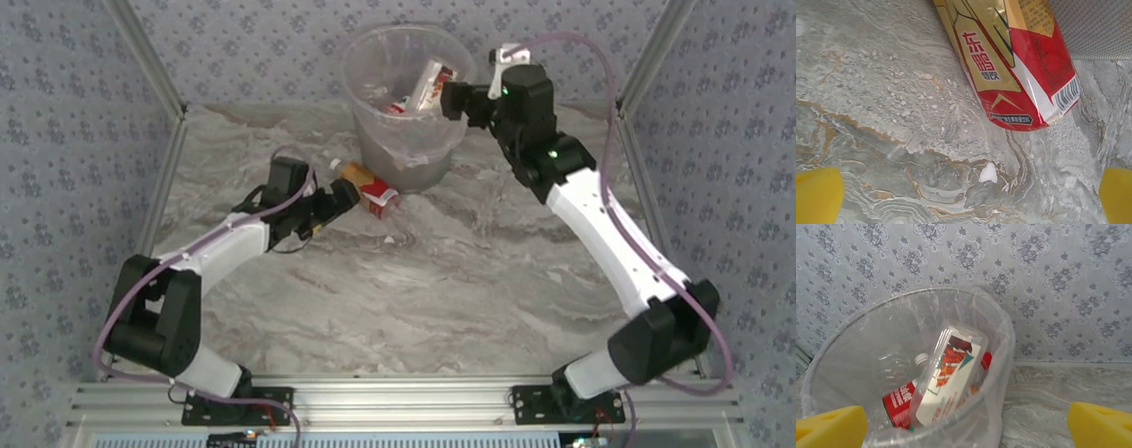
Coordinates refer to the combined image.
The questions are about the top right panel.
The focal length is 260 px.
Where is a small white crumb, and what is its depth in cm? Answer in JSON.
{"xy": [985, 174], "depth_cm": 22.3}
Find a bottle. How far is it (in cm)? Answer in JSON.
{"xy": [997, 26], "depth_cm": 15.4}
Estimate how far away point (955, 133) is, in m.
0.204
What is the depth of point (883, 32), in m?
0.168
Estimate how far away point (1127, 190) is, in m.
0.077
